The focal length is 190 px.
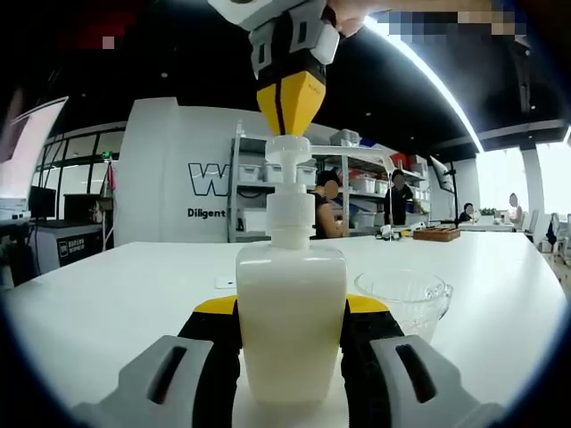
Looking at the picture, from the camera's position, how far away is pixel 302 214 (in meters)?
0.103

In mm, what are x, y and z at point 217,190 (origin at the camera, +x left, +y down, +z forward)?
(953, -321, 2322)

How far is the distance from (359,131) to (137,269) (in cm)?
357.6

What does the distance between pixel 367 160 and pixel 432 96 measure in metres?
1.593

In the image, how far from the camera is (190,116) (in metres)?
2.107

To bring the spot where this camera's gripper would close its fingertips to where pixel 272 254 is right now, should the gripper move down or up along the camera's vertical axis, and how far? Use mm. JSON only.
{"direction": "up", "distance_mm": 31}

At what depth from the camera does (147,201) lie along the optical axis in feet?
6.260

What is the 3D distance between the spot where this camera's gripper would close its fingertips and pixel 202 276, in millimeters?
334

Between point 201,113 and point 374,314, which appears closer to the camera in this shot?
point 374,314

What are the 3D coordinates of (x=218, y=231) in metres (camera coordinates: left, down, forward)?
(0.942, 0.214, 2.337)

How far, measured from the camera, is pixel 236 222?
2208 mm

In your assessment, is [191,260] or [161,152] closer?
[191,260]

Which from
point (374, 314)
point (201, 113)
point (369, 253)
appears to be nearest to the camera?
point (374, 314)

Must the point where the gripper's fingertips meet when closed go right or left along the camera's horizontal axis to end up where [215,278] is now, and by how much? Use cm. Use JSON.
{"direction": "left", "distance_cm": 16.4}

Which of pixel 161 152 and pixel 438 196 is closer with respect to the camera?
pixel 161 152

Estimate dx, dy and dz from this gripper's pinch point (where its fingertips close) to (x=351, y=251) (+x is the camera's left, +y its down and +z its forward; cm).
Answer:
(-25.2, 9.5, 60.2)

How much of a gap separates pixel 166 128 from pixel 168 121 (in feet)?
0.368

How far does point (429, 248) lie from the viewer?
0.678 meters

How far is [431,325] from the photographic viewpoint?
166 mm

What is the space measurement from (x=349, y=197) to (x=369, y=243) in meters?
1.975

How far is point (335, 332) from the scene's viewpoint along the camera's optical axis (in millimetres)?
86

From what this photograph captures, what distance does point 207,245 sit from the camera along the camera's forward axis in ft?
2.564

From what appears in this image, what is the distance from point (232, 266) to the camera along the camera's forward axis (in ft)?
1.627

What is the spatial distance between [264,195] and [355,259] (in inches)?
80.63

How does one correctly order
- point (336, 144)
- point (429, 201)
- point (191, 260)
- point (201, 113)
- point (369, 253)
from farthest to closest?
point (429, 201) → point (336, 144) → point (201, 113) → point (369, 253) → point (191, 260)

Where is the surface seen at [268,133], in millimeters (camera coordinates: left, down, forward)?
(324, -1194, 2567)

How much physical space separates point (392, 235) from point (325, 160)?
78.94 inches
